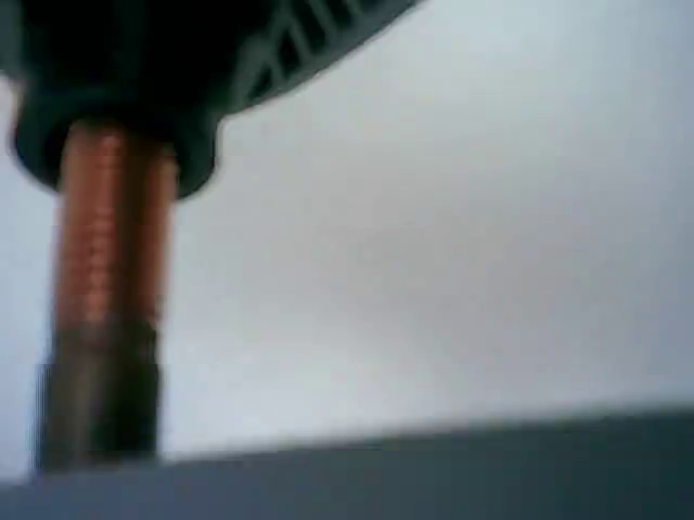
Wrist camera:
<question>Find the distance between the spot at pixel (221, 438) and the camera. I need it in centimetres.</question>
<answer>Looks like 22.6 cm.</answer>
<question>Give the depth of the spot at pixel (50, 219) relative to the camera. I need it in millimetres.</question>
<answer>310 mm or so.</answer>
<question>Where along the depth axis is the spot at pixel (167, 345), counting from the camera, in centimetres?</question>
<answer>The camera is 25.6 cm from the spot at pixel (167, 345).</answer>
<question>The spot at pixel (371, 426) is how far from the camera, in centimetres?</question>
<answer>About 23.3 cm from the camera.</answer>
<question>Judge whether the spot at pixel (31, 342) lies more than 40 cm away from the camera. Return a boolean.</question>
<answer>False</answer>
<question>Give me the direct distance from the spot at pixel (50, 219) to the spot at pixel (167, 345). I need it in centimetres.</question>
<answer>About 12.7 cm, straight-line.</answer>
